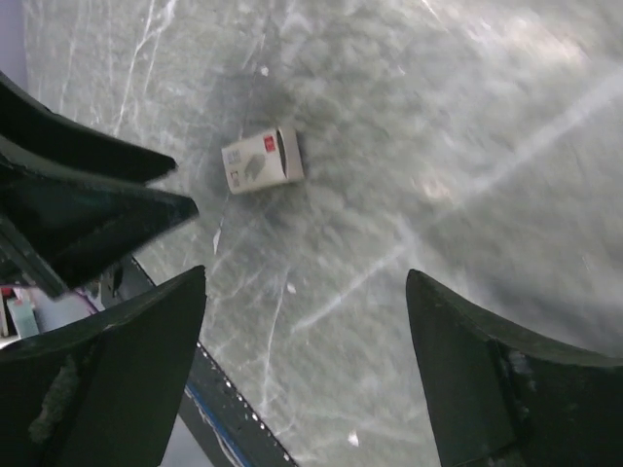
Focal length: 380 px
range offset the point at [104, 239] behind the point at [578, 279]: 2.1 in.
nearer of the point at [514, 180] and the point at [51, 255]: The point at [514, 180].
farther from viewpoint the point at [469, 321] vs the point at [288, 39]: The point at [288, 39].
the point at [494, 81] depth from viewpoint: 6.1 in.
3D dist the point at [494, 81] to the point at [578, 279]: 3.4 in.
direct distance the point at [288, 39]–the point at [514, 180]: 5.9 in.
